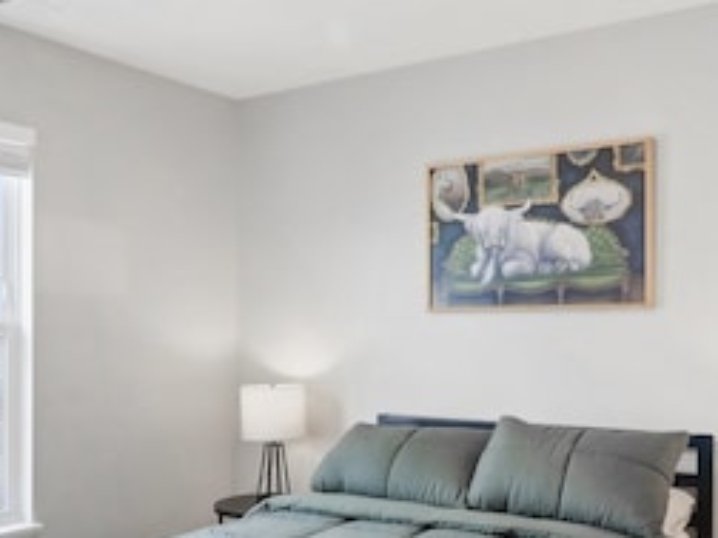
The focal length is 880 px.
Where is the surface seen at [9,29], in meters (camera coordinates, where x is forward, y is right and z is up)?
(3.62, -1.39, 0.94)

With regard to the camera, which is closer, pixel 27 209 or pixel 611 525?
pixel 611 525

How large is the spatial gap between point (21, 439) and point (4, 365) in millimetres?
313

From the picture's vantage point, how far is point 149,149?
420 cm

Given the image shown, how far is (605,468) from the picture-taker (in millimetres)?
3017

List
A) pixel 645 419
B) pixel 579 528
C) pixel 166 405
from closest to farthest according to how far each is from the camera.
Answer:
pixel 579 528, pixel 645 419, pixel 166 405

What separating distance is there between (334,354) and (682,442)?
1.74 m

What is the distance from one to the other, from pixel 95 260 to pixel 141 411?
0.73m

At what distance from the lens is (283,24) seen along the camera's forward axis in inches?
142

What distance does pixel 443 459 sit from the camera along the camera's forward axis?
3380 millimetres

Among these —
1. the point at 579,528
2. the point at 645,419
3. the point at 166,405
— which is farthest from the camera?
the point at 166,405

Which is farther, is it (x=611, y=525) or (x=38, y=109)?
(x=38, y=109)

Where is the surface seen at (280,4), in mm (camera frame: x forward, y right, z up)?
(3394, -291, 974)

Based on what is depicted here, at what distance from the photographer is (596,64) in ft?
12.0

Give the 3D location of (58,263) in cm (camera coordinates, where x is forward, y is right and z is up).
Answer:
(371, -126, 1)

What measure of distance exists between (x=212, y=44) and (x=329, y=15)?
23.4 inches

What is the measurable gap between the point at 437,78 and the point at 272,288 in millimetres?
1324

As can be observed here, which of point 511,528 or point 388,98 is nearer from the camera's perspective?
point 511,528

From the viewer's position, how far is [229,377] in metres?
4.55

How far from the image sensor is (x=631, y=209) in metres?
3.51

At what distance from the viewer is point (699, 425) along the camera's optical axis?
130 inches

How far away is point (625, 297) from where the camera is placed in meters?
3.49

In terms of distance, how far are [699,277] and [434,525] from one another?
1.39 meters
